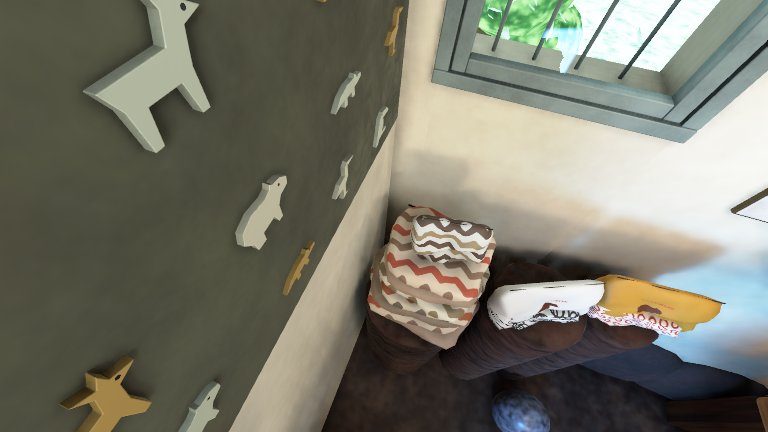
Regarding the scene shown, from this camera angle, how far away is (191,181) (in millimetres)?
147

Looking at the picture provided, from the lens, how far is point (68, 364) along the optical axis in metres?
0.117

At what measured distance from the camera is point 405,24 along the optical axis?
1.367 feet

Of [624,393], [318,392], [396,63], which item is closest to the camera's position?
[396,63]

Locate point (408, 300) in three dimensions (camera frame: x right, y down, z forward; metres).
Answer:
(0.060, 0.208, 0.724)

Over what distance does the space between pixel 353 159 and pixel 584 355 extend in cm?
88.1

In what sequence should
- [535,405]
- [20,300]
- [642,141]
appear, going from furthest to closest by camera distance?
[535,405], [642,141], [20,300]

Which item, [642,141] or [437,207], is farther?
[437,207]

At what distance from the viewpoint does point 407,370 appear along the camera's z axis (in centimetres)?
121.0

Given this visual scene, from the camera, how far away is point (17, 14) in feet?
0.253

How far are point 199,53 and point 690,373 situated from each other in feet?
5.689

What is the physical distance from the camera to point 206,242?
0.559 ft

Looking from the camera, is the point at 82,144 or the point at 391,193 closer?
the point at 82,144

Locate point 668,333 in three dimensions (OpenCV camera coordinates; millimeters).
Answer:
(669, 276, 691)

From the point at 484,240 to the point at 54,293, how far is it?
1.828 feet

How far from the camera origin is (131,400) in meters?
0.146

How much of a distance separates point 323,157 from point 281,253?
0.100 m

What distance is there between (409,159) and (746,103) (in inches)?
23.73

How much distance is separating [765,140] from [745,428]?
1.162m

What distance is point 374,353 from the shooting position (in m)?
1.243

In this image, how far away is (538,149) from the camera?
2.110ft

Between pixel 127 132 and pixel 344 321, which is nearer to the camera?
pixel 127 132

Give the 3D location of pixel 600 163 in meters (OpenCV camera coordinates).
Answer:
(0.456, -0.111, 0.619)
